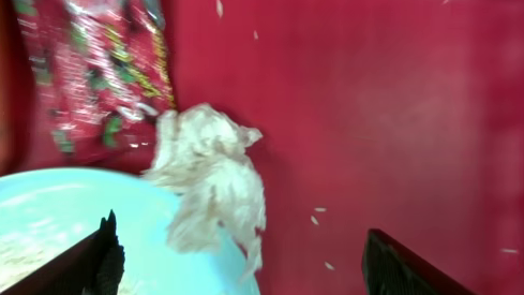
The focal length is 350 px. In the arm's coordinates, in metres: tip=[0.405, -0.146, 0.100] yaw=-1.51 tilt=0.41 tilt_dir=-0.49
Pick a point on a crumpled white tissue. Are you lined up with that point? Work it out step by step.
Crumpled white tissue: at (210, 182)
Going straight down, the gripper lands at: (209, 184)
Error right in the picture ~ 0.000 m
Error up in the picture ~ 0.000 m
Picture right, in the arm's axes = (cos(yaw), sin(yaw)) = (cos(-1.51), sin(-1.51)) = (0.061, -0.998)
Picture up, in the arm's axes = (-sin(yaw), cos(yaw)) = (0.998, 0.061)
Move = error right * picture right + error up * picture up = 0.000 * (0.061, -0.998) + 0.000 * (0.998, 0.061) = (0.000, 0.000) m
Goal = tip + move = (0.405, -0.146) + (0.000, 0.000) = (0.405, -0.146) m
Length of the move = sqrt(0.000**2 + 0.000**2) = 0.000 m
Lined up (within 0.02 m)? 0.000 < 0.02, so yes
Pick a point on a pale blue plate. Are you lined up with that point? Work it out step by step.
Pale blue plate: at (60, 201)
Going straight down, the gripper lands at: (209, 184)
Error right in the picture ~ -0.069 m
Error up in the picture ~ -0.012 m
Picture right, in the arm's axes = (cos(yaw), sin(yaw)) = (cos(-1.51), sin(-1.51)) = (0.061, -0.998)
Picture up, in the arm's axes = (-sin(yaw), cos(yaw)) = (0.998, 0.061)
Move = error right * picture right + error up * picture up = -0.069 * (0.061, -0.998) + (-0.012) * (0.998, 0.061) = (-0.016, 0.068) m
Goal = tip + move = (0.405, -0.146) + (-0.016, 0.068) = (0.389, -0.078) m
Length of the move = sqrt((-0.016)**2 + 0.068**2) = 0.070 m
Lined up (within 0.02 m)? 0.070 >= 0.02, so no
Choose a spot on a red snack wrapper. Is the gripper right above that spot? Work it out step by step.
Red snack wrapper: at (88, 48)
Going straight down, the gripper lands at: (209, 184)
Error right in the picture ~ -0.053 m
Error up in the picture ~ 0.060 m
Picture right, in the arm's axes = (cos(yaw), sin(yaw)) = (cos(-1.51), sin(-1.51)) = (0.061, -0.998)
Picture up, in the arm's axes = (-sin(yaw), cos(yaw)) = (0.998, 0.061)
Move = error right * picture right + error up * picture up = -0.053 * (0.061, -0.998) + 0.060 * (0.998, 0.061) = (0.057, 0.057) m
Goal = tip + move = (0.405, -0.146) + (0.057, 0.057) = (0.462, -0.089) m
Length of the move = sqrt(0.057**2 + 0.057**2) = 0.081 m
Lined up (within 0.02 m)? 0.081 >= 0.02, so no
